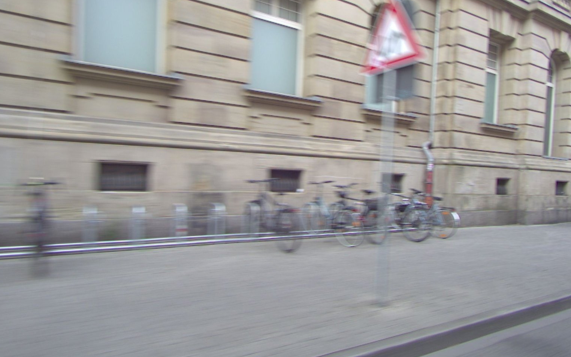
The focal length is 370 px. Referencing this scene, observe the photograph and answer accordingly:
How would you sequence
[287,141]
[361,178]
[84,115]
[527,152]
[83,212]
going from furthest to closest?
1. [527,152]
2. [361,178]
3. [287,141]
4. [84,115]
5. [83,212]

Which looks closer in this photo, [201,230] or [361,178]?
[201,230]

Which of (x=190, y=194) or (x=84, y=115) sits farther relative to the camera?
(x=190, y=194)

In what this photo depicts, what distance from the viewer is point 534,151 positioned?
1267cm

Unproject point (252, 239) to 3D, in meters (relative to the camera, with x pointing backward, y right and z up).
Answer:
(-6.88, -0.63, -1.09)

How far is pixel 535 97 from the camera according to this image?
41.3ft

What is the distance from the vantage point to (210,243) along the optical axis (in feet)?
21.2

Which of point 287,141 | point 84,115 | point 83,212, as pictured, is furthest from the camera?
point 287,141

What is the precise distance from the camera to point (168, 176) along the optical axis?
669 centimetres

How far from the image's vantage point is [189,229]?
6902mm

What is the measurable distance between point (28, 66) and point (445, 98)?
32.8 ft

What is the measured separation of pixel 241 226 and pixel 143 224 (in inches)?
73.4

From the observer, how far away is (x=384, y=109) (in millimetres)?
3965

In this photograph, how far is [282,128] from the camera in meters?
8.40

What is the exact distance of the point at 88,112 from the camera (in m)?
6.22

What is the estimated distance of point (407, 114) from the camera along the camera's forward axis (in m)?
10.4

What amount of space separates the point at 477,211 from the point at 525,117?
3.75 metres

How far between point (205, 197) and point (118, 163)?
5.56ft

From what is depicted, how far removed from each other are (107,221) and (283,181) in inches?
152

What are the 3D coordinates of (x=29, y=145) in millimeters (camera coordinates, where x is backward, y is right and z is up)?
(-5504, -3937, 490)

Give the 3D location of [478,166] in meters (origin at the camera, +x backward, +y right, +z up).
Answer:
(-10.97, 5.59, 0.33)

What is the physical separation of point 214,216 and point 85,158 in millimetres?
2464

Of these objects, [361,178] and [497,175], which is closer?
[361,178]
